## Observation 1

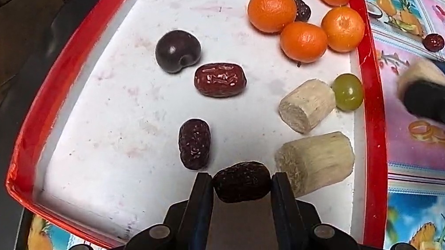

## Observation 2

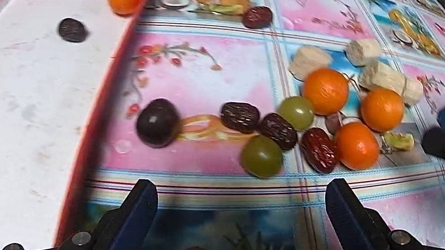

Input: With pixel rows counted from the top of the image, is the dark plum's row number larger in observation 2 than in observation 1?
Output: yes
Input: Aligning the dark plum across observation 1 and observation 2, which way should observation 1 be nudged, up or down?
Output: down
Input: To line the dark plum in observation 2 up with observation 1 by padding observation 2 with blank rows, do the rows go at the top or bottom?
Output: bottom
